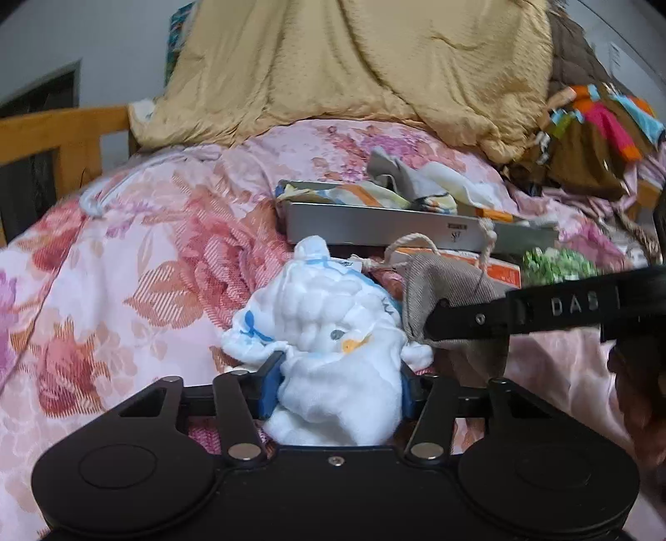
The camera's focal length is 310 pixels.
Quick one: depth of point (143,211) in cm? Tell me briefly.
The range from the camera to point (143,211) is 17.7 centimetres.
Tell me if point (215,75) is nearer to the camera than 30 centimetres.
No.
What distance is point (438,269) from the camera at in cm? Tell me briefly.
The distance between the lens and point (438,269) is 16.8 centimetres.
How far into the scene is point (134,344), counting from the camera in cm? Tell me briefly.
The camera's distance to point (134,344) comes out to 12.7 centimetres.
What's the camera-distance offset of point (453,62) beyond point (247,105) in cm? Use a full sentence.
The depth of point (453,62) exceeds that of point (247,105) by 11.5 centimetres.
